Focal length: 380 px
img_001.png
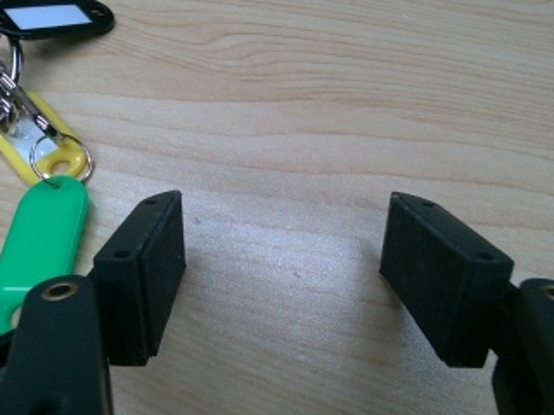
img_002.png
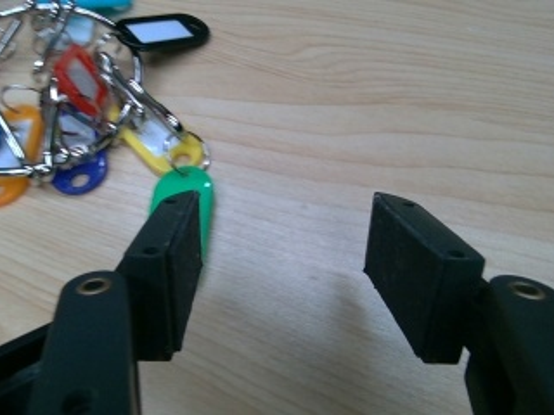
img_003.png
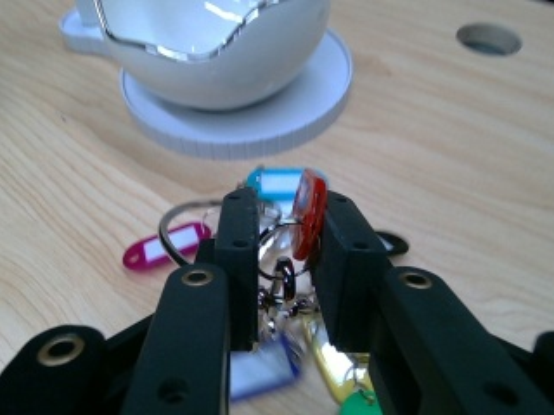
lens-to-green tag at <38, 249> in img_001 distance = 3.9 in
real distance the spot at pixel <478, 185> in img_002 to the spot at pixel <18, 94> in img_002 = 7.7 in
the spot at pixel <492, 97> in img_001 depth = 5.8 in
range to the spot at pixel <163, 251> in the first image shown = 3.0 in
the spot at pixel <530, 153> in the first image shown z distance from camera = 5.4 in
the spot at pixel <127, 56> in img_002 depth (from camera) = 6.8 in
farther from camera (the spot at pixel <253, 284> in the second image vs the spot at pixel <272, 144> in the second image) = the spot at pixel <272, 144> in the second image
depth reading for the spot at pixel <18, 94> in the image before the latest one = 6.3 in
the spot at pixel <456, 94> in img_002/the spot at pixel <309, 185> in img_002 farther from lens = the spot at pixel <456, 94> in img_002
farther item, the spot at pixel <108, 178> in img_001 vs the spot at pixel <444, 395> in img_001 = the spot at pixel <108, 178> in img_001
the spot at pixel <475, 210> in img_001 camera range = 4.9 in
